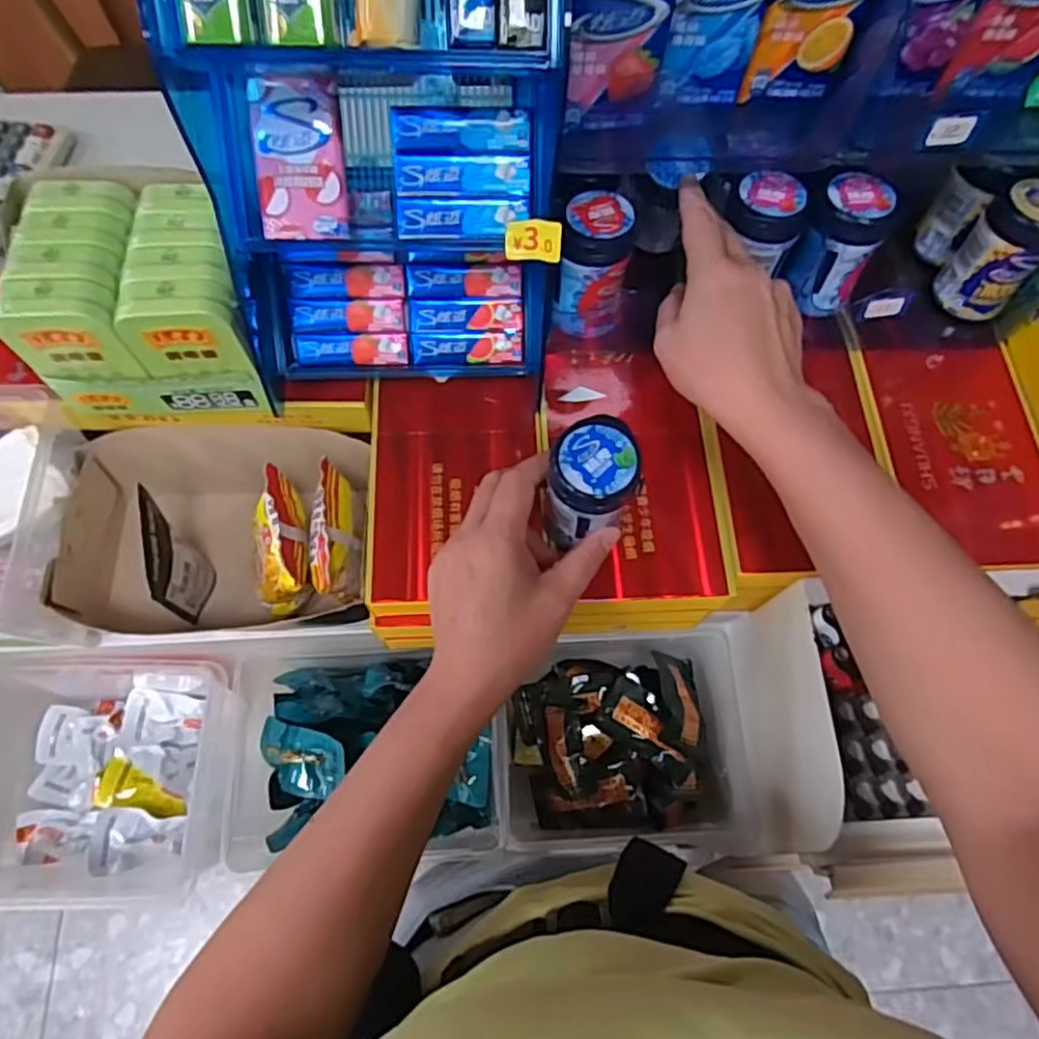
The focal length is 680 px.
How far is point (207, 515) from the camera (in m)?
0.425
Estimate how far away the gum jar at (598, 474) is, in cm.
38.8
